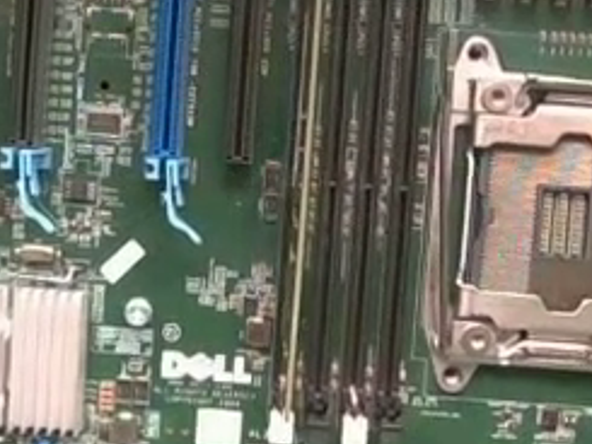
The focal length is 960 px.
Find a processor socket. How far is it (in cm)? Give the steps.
Pixel: (566, 179)
Edges: (552, 369), (571, 80)
Size in the image = sqrt((571 - 552)^2 + (369 - 80)^2) = 290 px
Physical size: about 8.3 cm
Distance from the camera = focal length * physical size / size in the image = 960 * 8.3 / 290 = 27.5 cm
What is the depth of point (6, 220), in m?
0.28
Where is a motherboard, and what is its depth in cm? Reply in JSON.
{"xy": [339, 143], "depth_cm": 27.5}
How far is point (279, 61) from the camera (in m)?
0.28
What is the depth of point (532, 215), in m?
0.27
